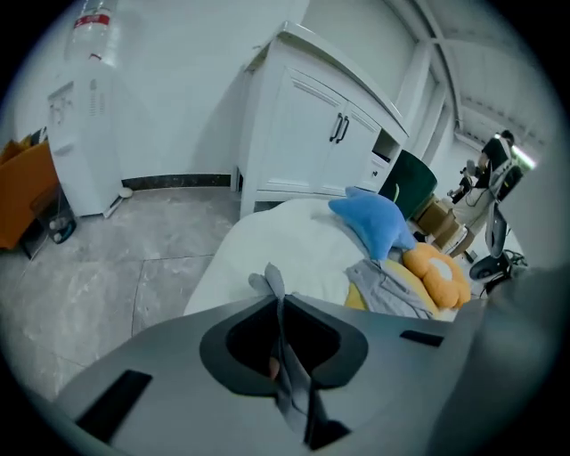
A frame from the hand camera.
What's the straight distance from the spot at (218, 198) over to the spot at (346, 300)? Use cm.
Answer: 82.0
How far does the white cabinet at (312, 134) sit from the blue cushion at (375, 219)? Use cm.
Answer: 38.1
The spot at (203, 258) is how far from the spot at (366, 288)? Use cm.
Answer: 53.1
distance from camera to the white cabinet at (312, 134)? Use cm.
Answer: 43.9
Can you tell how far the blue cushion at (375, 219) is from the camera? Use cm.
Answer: 37.6
